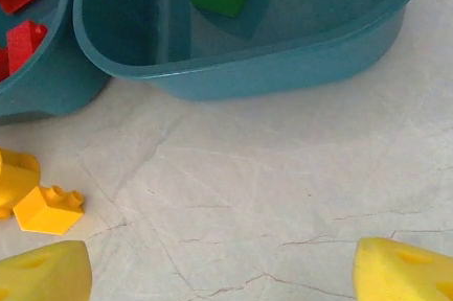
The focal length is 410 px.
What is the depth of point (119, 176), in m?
0.240
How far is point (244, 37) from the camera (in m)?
0.238
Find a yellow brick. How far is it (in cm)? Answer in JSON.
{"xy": [49, 209], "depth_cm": 21.7}
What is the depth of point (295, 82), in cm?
19.5
